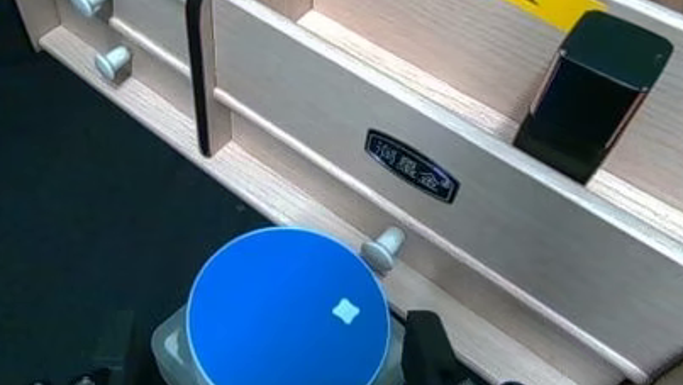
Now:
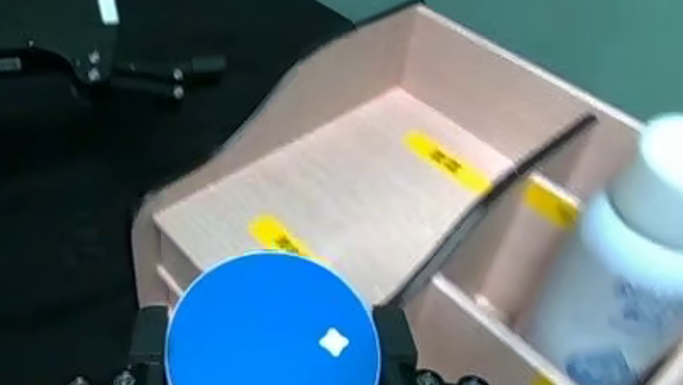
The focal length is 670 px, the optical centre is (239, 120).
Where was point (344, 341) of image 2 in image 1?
moved
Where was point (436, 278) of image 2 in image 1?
out of view
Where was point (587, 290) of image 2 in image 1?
out of view
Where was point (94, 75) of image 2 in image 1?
out of view
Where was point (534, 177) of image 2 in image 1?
out of view
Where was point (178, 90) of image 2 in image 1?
out of view
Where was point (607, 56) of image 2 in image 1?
out of view
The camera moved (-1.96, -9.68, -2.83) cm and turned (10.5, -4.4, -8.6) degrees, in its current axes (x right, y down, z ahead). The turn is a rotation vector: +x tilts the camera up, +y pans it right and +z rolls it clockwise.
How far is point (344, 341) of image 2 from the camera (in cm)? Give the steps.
Match in image 1: it moved, so can't triangulate
Estimated depth ≈ 14.7 cm
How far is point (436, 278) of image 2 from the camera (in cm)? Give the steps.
Match in image 1: out of view, so can't triangulate
Estimated depth ≈ 25.8 cm
